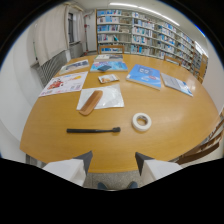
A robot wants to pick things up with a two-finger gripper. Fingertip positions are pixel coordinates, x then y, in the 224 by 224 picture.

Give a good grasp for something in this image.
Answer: [[130, 117], [152, 128]]

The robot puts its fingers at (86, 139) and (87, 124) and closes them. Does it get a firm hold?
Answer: Yes

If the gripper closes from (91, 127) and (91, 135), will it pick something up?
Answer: Yes

